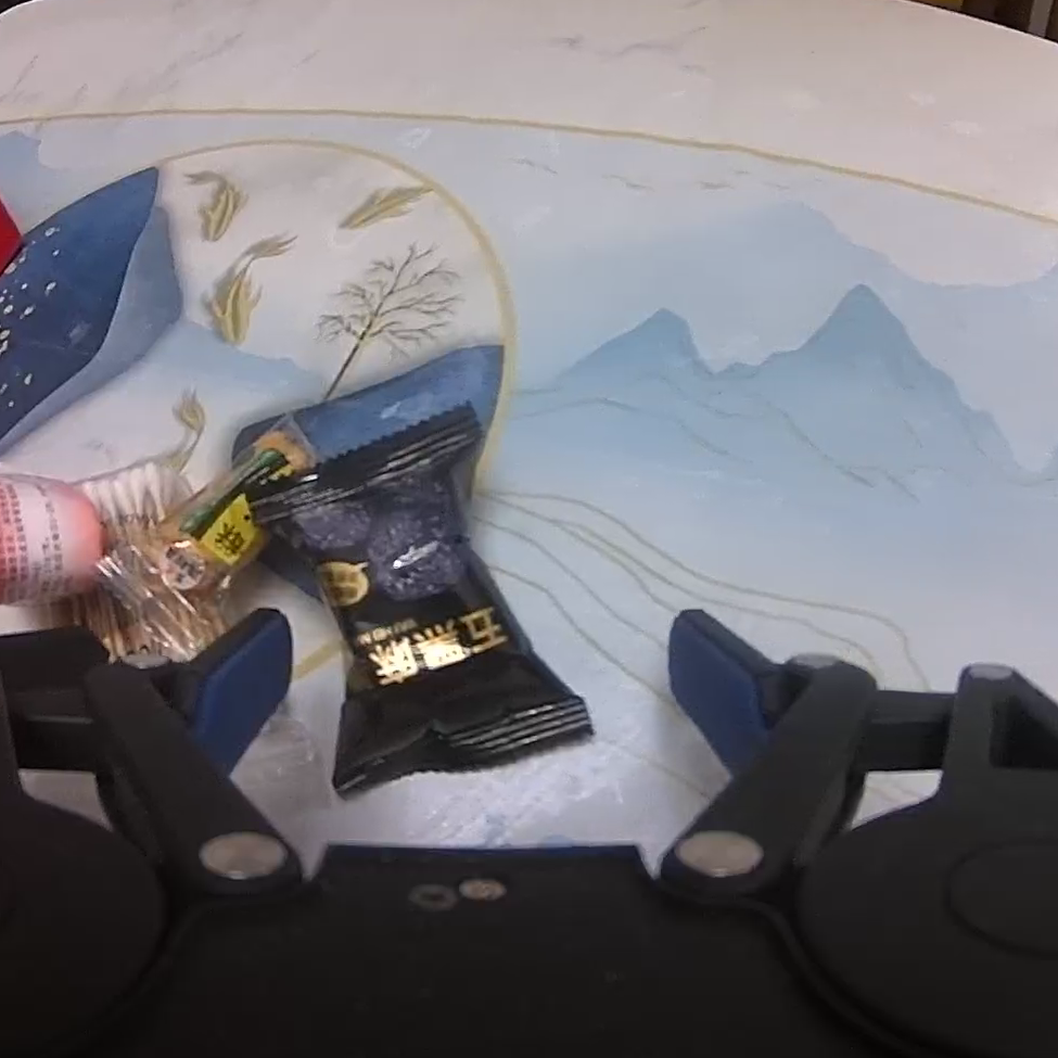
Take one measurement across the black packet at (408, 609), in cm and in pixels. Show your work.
Physical size ≈ 7.5 cm
Opposite edges: (350, 451), (468, 769)
Size in the image = sqrt((468 - 350)^2 + (769 - 451)^2) = 339 px
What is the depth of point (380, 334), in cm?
24.8
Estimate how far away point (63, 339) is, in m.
0.266
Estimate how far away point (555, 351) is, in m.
0.237
